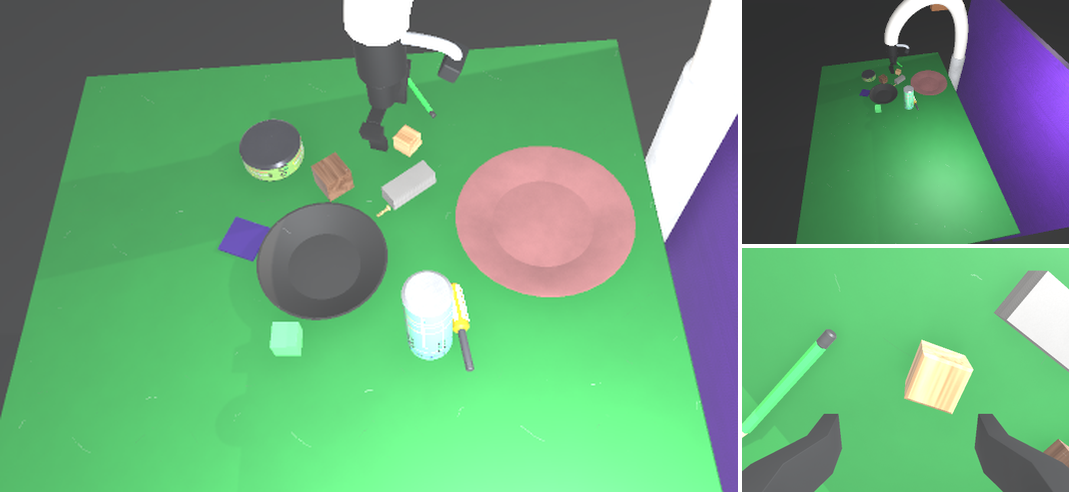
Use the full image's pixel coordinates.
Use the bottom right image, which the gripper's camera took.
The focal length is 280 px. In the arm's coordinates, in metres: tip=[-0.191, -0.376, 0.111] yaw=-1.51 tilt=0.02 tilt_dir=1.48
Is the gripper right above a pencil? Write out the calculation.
Pencil: at (789, 380)
Going straight down, the gripper lands at: (909, 412)
Offset right in the picture ≈ -0.070 m
Offset up in the picture ≈ 0.024 m
Picture right, in the arm's axes = (cos(yaw), sin(yaw)) = (cos(-1.51), sin(-1.51)) = (0.061, -0.998)
Picture up, in the arm's axes = (-sin(yaw), cos(yaw)) = (0.998, 0.061)
Move = offset right × picture right + offset up × picture up = -0.070 × (0.061, -0.998) + 0.024 × (0.998, 0.061) = (0.020, 0.071) m
New position = tip + move = (-0.191, -0.376) + (0.020, 0.071) = (-0.171, -0.305) m
Distance to move = √(0.020² + 0.071²) = 0.074 m
Lined up (within 0.02 m)? 0.074 ≥ 0.02, so no
